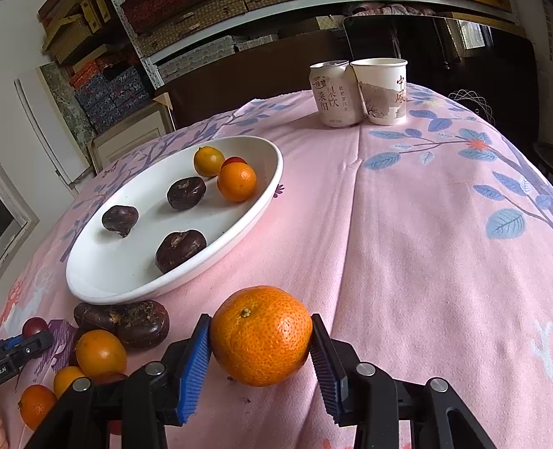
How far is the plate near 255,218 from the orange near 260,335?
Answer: Approximately 99 mm
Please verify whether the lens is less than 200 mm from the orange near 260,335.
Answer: Yep
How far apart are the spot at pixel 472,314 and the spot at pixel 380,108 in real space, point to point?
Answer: Approximately 265 mm
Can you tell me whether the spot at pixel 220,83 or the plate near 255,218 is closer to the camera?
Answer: The plate near 255,218
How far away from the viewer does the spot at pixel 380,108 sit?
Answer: Approximately 282 mm
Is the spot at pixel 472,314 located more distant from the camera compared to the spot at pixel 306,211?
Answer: Nope
